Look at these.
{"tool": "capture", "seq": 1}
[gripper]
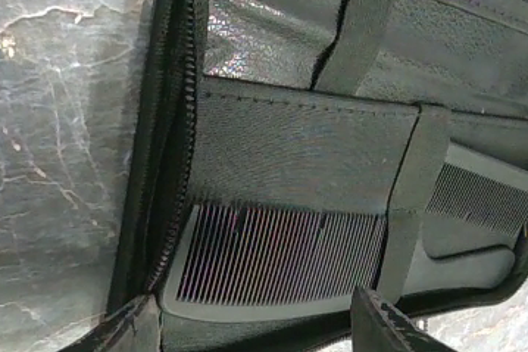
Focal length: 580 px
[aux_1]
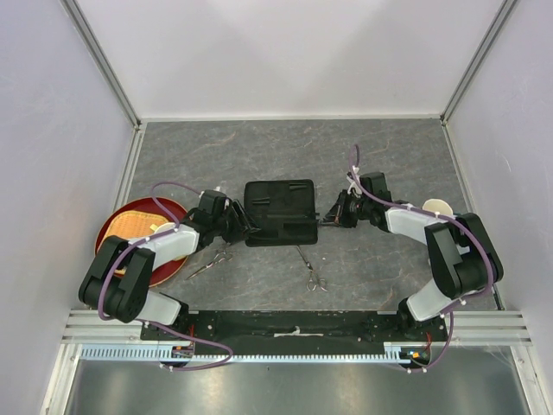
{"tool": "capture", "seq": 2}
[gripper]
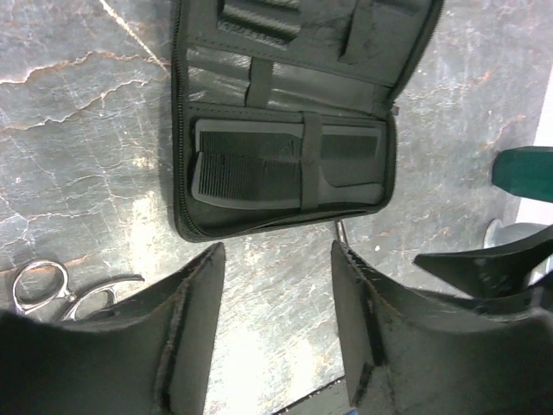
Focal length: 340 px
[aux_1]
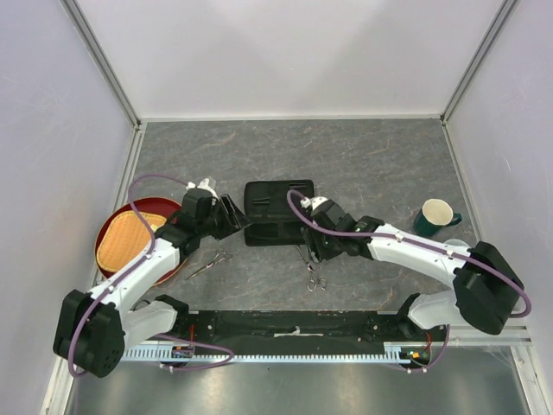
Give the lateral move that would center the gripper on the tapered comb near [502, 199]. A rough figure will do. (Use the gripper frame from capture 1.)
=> Relative to the jaws, the side-to-side position of the tapered comb near [502, 199] is 0.11 m to the right.
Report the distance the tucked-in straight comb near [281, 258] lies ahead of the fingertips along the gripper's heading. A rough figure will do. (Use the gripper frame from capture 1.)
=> Ignoring sideways offset, the tucked-in straight comb near [281, 258] is ahead of the fingertips along the tool axis by 0.02 m.
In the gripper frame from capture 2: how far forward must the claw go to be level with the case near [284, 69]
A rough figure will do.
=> Looking down the gripper's axis, the fingertips are behind the case near [284, 69] by 0.14 m.
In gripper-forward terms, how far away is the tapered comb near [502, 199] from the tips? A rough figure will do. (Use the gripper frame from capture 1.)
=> Depth-wise, along the approach, the tapered comb near [502, 199] lies in front of the fingers by 0.09 m.
